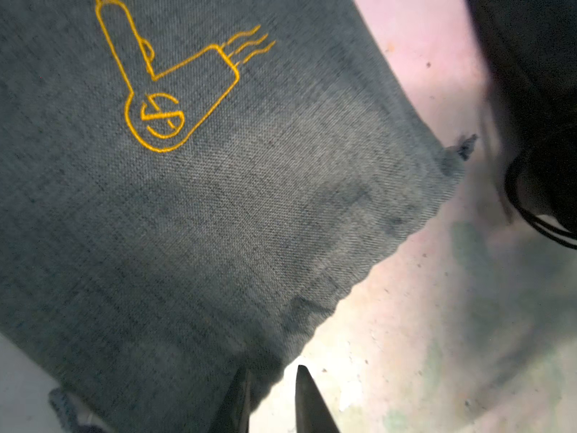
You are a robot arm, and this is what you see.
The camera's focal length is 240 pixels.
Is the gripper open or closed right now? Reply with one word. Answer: Open
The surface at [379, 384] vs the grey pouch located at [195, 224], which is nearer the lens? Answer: The grey pouch located at [195, 224]
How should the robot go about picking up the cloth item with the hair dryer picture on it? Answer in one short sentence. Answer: Pinch a fold of the fabric, such as along its gathered edge, and lift it gently.
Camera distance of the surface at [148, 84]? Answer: 0.097 m
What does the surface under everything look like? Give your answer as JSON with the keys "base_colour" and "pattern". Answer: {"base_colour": "whitish", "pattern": "blotchy, with pink and green tints and small specks"}
